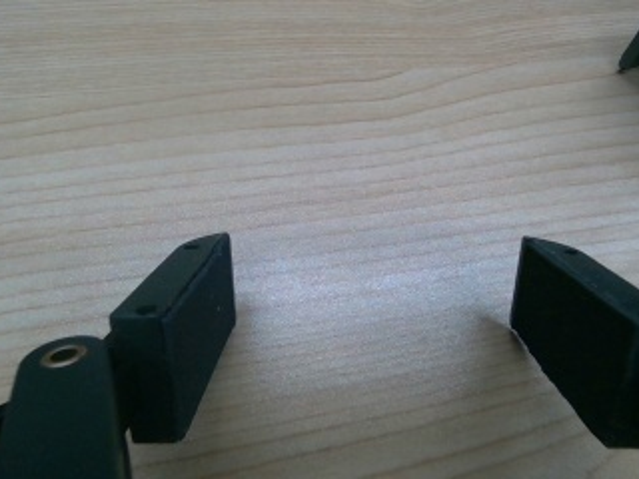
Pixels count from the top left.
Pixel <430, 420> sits 9.9 centimeters from the camera.
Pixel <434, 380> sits 10.3 centimeters from the camera.
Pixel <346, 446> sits 9.6 centimeters from the camera.
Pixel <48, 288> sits 11.4 centimeters from the camera.
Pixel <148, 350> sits 6.6 centimeters from the camera.
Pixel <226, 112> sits 14.2 centimeters from the camera.
